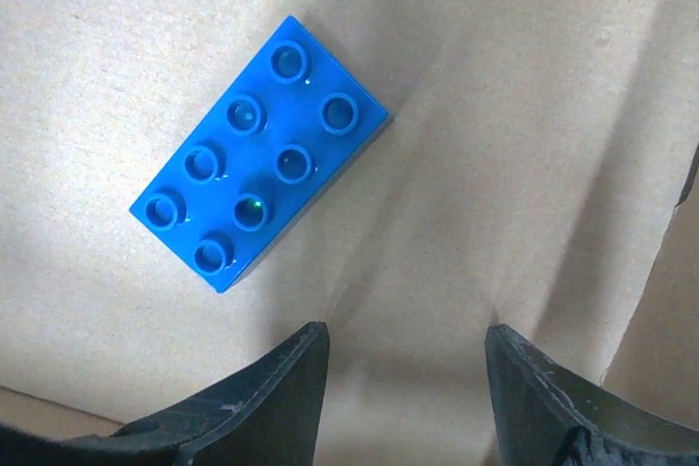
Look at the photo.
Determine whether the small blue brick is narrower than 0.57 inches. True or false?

false

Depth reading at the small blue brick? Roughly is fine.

5 inches

